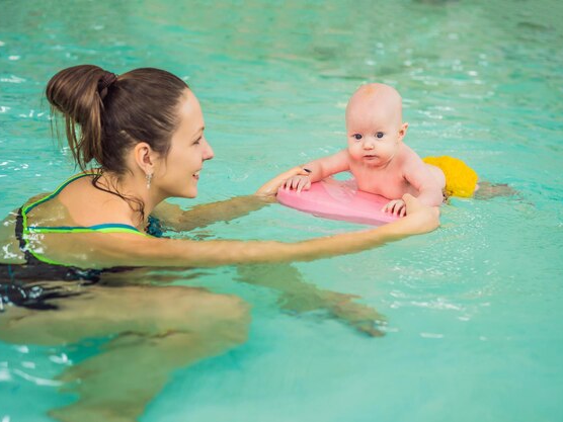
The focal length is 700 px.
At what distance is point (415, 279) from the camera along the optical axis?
3.00 m

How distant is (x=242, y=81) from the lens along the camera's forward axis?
7455mm

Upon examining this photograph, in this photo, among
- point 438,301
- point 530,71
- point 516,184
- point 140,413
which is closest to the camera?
point 140,413

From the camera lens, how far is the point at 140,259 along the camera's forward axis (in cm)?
266

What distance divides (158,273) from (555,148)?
12.8 ft

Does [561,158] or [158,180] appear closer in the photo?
[158,180]

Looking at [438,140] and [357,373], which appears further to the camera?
[438,140]

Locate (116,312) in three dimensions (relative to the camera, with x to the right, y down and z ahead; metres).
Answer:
(-0.58, 0.36, 2.46)

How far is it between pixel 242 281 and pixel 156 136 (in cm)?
69

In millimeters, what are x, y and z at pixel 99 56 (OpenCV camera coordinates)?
(-2095, -1786, 8041)

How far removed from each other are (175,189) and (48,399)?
1.01 metres

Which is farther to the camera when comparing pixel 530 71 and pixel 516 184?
pixel 530 71

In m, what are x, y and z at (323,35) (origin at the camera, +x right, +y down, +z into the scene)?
(0.62, -2.57, 10.20)

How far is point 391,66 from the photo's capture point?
8617 millimetres

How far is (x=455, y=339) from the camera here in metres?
2.57

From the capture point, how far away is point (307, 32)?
10.4 meters

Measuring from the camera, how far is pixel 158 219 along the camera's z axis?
132 inches

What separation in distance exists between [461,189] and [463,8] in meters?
10.0

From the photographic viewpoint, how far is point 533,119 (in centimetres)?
635

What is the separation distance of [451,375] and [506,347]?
0.97 ft

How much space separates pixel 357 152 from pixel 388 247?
30.3 inches

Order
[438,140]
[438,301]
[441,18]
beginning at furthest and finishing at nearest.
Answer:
[441,18]
[438,140]
[438,301]

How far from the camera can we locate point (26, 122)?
554cm
